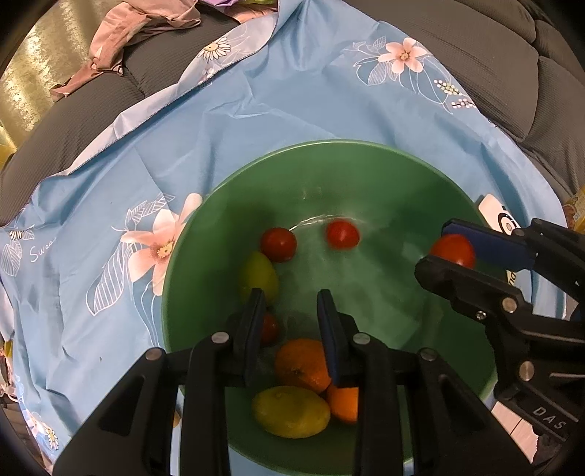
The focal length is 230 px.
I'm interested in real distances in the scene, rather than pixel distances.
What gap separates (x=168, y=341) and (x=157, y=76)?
1.559 ft

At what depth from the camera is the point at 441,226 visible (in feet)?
0.46

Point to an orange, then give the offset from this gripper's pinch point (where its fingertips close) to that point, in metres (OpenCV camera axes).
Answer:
(301, 364), offset (0.005, 0.041, -0.009)

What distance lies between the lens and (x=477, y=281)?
0.214 ft

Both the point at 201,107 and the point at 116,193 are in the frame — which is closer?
the point at 116,193

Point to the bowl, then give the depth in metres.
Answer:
(419, 190), 0.141 metres

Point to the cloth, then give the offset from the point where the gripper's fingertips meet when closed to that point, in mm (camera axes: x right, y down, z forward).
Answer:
[255,120], offset (-54, -208, 162)

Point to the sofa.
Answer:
(493,55)

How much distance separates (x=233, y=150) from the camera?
0.858ft

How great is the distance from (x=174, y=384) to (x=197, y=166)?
23.1cm

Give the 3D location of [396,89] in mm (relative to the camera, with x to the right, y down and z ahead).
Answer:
(203, -292, 332)

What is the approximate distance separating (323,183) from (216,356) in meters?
0.14

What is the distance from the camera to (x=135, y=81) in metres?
0.28

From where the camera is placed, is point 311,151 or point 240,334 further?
point 311,151

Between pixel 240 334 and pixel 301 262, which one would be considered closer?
pixel 240 334

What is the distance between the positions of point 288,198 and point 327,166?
0.04 meters

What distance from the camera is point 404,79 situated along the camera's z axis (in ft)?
1.07

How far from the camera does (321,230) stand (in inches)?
7.50

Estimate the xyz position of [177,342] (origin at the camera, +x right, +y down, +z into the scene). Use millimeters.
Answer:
(-63, 57, 101)

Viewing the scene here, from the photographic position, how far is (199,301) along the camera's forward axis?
5.17 inches

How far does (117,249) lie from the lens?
0.579ft
